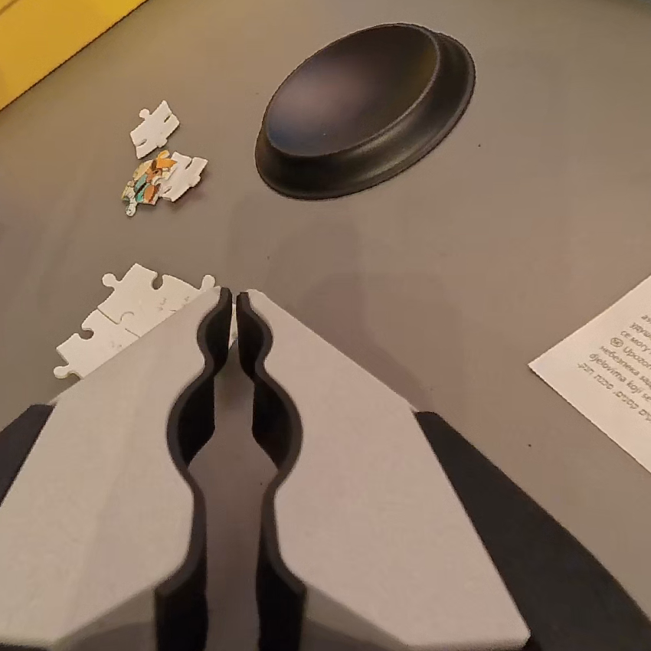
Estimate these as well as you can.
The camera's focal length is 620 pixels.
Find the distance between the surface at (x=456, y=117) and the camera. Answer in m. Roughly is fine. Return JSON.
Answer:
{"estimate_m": 0.23}
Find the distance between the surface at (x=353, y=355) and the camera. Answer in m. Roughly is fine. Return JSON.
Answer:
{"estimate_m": 0.20}
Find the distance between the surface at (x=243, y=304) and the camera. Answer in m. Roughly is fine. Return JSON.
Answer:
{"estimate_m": 0.13}
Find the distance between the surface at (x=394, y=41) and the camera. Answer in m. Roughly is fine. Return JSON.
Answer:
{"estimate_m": 0.26}
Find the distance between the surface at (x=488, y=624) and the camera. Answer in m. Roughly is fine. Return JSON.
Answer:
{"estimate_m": 0.07}
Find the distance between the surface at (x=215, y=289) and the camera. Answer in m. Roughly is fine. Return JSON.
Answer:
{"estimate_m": 0.13}
